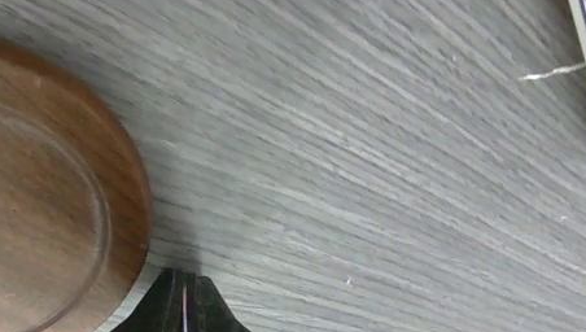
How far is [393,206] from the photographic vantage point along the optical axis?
0.534 ft

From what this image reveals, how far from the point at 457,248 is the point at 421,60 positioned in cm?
7.3

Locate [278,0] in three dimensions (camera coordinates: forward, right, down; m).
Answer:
(0.115, -0.004, -0.032)

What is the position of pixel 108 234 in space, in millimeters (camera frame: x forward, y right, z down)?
(120, -41, 15)

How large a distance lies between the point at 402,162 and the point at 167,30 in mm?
75

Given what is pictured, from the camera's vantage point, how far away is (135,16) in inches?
4.07

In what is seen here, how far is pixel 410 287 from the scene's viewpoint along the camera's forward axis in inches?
7.42

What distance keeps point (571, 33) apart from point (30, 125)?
13.0 cm

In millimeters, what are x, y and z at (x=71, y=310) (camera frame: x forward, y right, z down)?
(126, -53, 35)

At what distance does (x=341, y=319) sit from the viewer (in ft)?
0.60

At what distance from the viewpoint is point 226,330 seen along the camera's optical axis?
9.7cm

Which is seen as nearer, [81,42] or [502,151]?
[81,42]

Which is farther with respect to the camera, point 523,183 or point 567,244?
point 567,244

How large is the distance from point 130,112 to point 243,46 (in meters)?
0.03

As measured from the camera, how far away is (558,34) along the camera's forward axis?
0.499 feet

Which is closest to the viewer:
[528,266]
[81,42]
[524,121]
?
[81,42]

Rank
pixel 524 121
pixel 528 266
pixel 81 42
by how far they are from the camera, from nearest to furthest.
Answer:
pixel 81 42 → pixel 524 121 → pixel 528 266

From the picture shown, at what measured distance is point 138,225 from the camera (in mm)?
122

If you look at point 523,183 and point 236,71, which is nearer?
point 236,71

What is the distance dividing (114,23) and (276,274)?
0.09m

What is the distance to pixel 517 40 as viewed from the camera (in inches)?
5.82

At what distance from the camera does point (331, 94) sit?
133 millimetres
